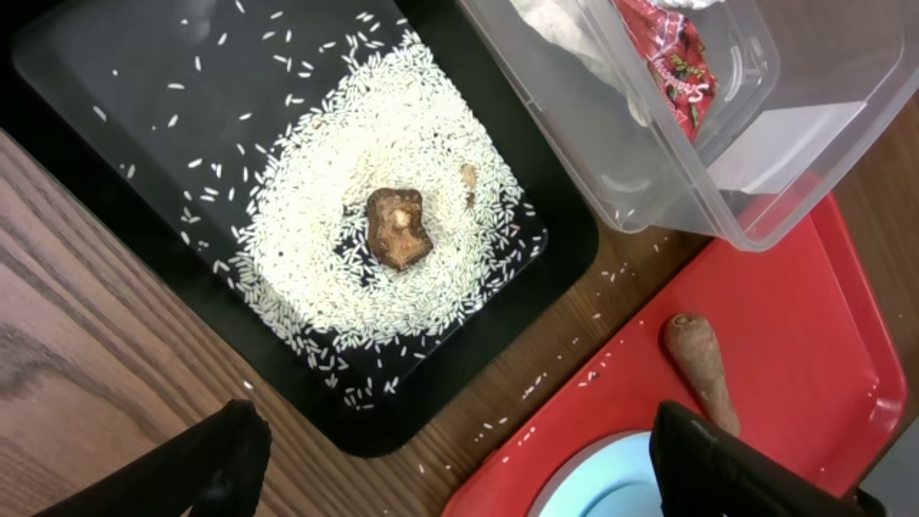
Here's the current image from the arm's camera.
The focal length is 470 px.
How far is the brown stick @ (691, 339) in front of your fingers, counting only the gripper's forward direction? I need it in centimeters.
19.3

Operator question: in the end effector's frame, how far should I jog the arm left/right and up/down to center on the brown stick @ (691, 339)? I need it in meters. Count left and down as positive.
[-0.160, 0.118]

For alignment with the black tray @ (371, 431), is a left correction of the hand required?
Yes.

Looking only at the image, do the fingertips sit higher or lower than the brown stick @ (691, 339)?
Lower.

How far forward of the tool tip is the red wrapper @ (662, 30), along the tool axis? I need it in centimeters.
23.8

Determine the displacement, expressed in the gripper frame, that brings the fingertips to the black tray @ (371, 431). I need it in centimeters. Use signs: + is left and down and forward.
[4.9, 12.9, 12.1]

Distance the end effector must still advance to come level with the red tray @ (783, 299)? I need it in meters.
0.263

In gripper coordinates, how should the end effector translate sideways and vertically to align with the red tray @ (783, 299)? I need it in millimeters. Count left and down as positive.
[-271, 128]

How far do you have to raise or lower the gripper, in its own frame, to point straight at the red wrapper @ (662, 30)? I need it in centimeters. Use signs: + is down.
-7.4

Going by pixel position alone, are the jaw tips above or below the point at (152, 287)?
Below.

